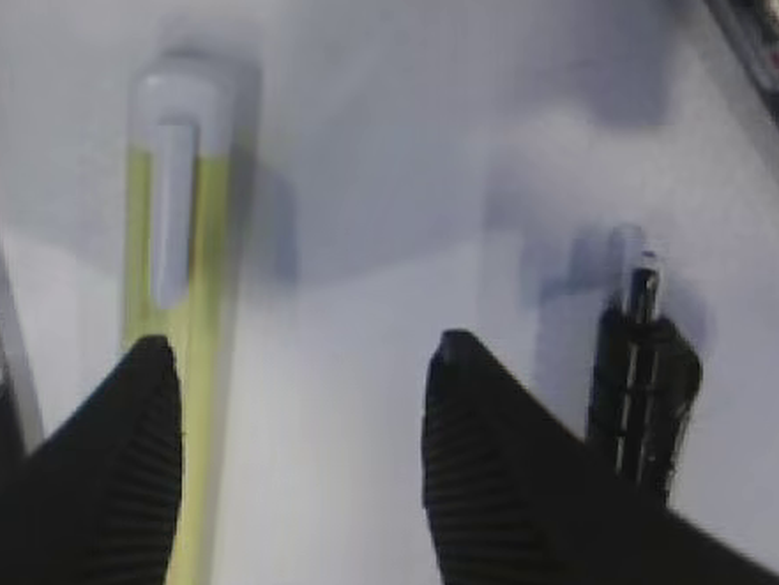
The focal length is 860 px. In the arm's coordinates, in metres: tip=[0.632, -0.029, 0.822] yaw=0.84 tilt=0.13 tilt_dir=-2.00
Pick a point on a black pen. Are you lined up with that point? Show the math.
Black pen: at (774, 16)
Going straight down, the gripper lands at: (312, 264)
Error right in the image ≈ 0.060 m
Error up in the image ≈ 0.046 m
Image right, in the arm's axes = (cos(yaw), sin(yaw)) = (cos(0.84), sin(0.84)) = (0.667, 0.745)
Image up, in the arm's axes = (-sin(yaw), cos(yaw)) = (-0.745, 0.667)
Move = error right * image right + error up * image up = 0.060 * (0.667, 0.745) + 0.046 * (-0.745, 0.667) = (0.006, 0.075) m
Goal = tip + move = (0.632, -0.029) + (0.006, 0.075) = (0.638, 0.046) m
Distance to move = sqrt(0.006^2 + 0.075^2) = 0.075 m
Lined up (within 0.02 m)? 0.075 >= 0.02, so no
